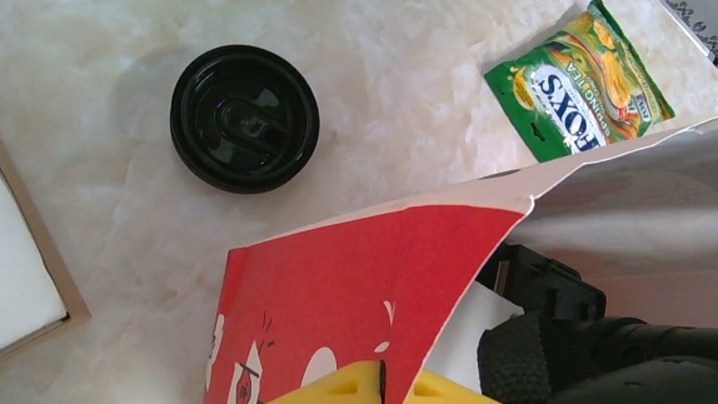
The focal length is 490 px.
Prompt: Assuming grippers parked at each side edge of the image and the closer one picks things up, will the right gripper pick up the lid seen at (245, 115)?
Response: no

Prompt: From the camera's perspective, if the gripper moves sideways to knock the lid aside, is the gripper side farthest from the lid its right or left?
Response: right

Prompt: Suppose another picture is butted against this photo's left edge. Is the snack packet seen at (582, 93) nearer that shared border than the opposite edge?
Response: no

